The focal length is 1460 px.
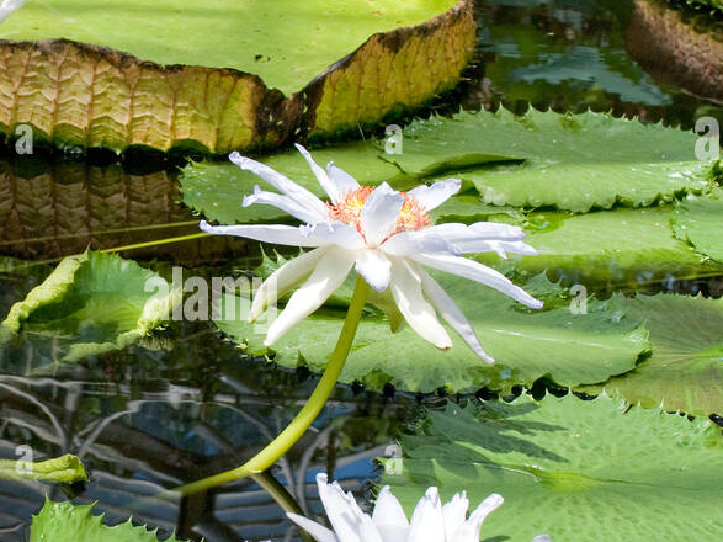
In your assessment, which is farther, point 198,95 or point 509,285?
point 198,95

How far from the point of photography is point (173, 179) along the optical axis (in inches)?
110

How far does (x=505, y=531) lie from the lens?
1664 mm

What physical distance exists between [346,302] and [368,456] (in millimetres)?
328

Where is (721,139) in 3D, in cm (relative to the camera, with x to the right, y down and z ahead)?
(75, -27, 319)

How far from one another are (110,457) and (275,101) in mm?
1080

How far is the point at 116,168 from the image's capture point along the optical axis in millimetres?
2835

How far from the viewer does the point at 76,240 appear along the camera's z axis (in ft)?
8.18

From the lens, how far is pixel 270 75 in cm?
302

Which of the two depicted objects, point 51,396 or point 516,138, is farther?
point 516,138

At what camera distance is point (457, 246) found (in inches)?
62.3

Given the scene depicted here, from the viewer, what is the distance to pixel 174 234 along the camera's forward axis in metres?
2.58

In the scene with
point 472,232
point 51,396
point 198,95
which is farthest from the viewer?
point 198,95

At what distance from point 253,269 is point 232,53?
768mm

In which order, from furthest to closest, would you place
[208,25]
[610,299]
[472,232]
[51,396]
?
1. [208,25]
2. [610,299]
3. [51,396]
4. [472,232]

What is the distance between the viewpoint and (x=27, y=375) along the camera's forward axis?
1.96 meters

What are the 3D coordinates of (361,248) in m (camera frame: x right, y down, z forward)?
(0.00, -0.02, 1.57)

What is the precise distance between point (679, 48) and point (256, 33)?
3.89ft

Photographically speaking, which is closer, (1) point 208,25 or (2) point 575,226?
(2) point 575,226

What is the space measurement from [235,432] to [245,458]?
0.07 m

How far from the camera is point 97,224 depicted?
2.57m

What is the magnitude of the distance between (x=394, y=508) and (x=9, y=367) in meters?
0.66

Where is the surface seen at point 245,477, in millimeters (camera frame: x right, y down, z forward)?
(-142, 254, 1788)
